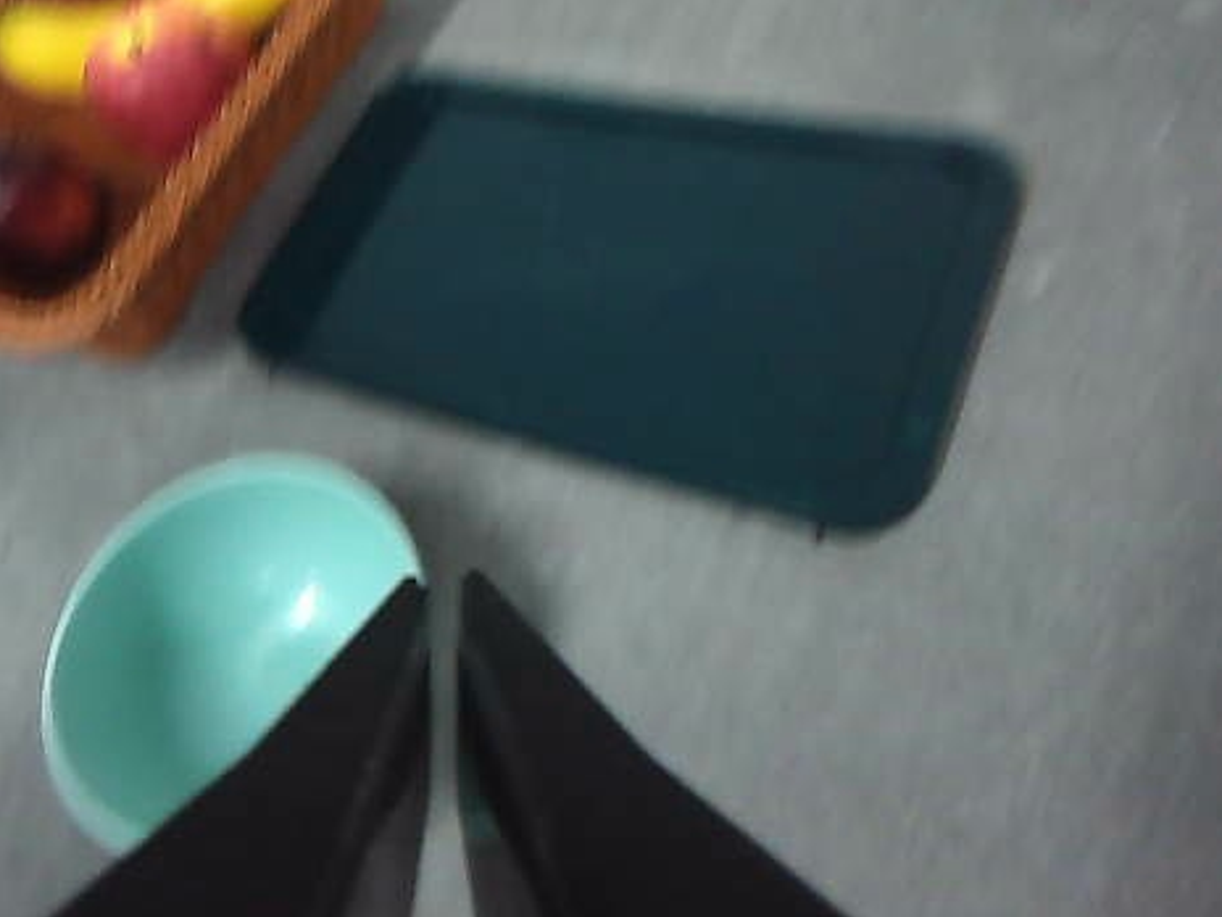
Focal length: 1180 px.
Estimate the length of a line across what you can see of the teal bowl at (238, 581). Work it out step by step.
Real span ≈ 12.5 cm
Opposite edges: (51, 770), (349, 472)
Span in the image = √((349 − 51)² + (770 − 472)²) = 421 px
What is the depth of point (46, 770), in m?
0.407
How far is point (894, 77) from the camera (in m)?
0.455
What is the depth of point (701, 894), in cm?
6.9
